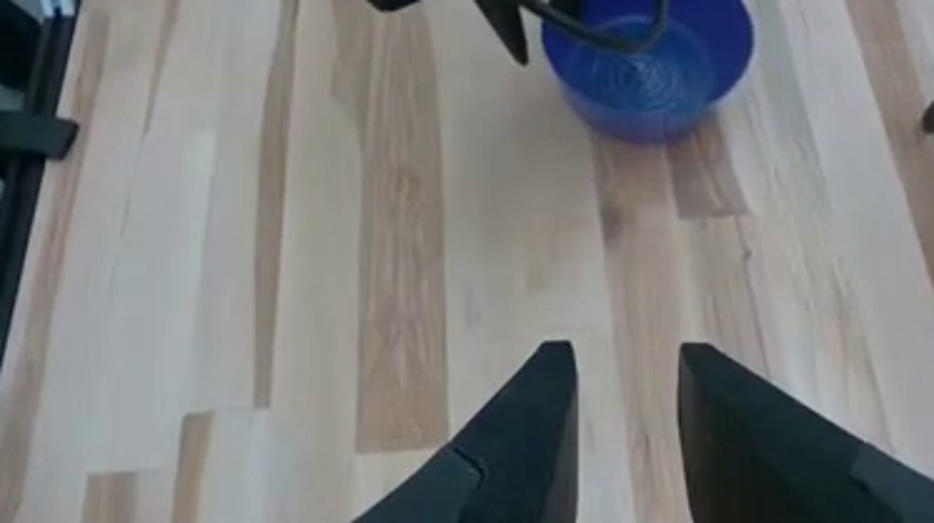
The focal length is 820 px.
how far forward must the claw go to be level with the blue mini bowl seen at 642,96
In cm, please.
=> 38.9
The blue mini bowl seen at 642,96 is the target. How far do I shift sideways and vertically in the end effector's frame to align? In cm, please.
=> 4.4 to the right, 4.1 down
